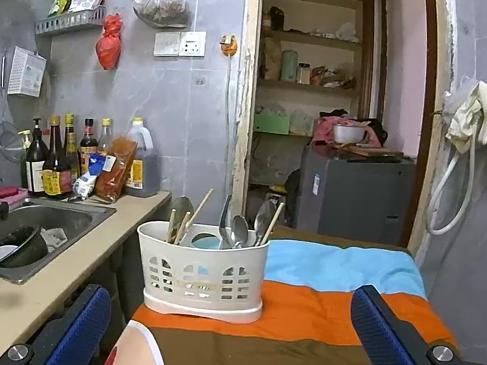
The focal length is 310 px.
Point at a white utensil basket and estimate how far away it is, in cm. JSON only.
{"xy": [186, 279], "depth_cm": 41.3}
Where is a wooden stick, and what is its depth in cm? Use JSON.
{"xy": [268, 232], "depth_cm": 41.5}
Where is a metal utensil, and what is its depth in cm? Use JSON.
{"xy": [238, 223], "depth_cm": 44.3}
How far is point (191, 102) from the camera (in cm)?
94.8
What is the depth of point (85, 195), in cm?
89.3
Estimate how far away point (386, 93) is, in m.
1.766
